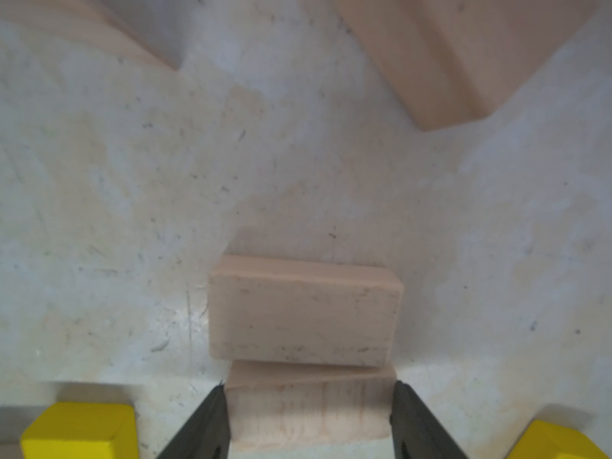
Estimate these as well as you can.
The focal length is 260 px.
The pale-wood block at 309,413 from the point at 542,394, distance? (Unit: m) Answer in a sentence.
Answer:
Taking depth into account, the pale-wood block at 309,413 and the point at 542,394 are 0.108 m apart.
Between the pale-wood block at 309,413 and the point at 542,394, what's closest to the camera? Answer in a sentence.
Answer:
When the pale-wood block at 309,413 and the point at 542,394 are compared by distance to the camera, the closer is the pale-wood block at 309,413.
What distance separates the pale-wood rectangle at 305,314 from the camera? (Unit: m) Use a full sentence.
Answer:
The camera's distance to the pale-wood rectangle at 305,314 comes out to 0.078 m.
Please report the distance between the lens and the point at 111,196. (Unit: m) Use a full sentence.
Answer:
The camera's distance to the point at 111,196 comes out to 0.082 m.
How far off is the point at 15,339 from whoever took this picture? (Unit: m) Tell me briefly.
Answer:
The point at 15,339 is at a depth of 0.094 m.
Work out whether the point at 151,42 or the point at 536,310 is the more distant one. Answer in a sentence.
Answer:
Given the point at 151,42 and the point at 536,310, the farther one from the lens is the point at 536,310.
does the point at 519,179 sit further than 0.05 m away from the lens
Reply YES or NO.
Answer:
YES.
